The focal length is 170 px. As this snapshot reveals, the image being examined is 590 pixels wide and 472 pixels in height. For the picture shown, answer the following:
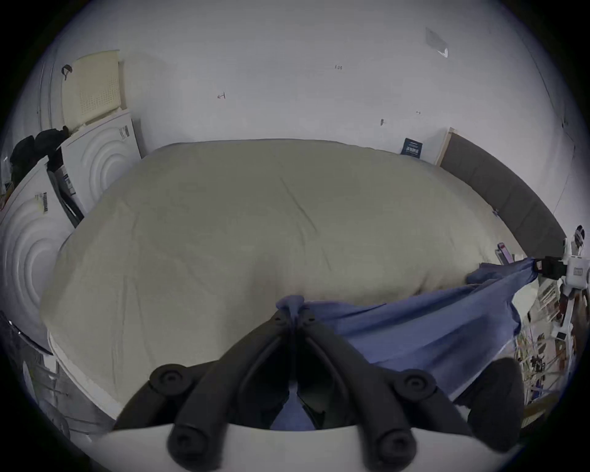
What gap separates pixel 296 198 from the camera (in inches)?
16.88

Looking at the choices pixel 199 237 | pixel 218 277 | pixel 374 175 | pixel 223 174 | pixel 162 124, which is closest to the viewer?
pixel 218 277

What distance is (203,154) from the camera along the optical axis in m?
0.658

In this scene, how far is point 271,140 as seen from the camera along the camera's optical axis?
83.8cm

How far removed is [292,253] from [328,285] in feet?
0.272

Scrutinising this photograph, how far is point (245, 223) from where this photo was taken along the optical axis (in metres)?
0.349

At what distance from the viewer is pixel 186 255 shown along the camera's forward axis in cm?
28.3

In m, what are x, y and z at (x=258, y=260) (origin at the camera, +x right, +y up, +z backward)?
(-0.062, -0.040, -0.290)

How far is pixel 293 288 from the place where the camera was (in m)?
0.259

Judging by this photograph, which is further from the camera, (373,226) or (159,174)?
(159,174)

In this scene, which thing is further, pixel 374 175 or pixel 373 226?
pixel 374 175

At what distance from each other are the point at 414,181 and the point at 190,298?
867mm

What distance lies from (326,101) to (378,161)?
463 millimetres

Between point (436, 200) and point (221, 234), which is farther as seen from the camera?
point (436, 200)

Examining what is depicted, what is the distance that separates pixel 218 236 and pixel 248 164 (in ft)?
1.157

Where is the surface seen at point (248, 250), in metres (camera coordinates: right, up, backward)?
(-0.083, -0.025, -0.302)

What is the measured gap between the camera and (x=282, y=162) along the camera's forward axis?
1.964 ft

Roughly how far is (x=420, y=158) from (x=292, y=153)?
3.470 ft

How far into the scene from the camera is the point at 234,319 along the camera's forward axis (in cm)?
21.7

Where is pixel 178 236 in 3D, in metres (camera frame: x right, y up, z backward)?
(-0.243, 0.000, -0.312)

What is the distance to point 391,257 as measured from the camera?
31.5 centimetres

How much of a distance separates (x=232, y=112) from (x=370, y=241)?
39.27 inches

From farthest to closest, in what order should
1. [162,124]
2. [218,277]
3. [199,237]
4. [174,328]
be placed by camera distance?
[162,124] > [199,237] > [218,277] > [174,328]
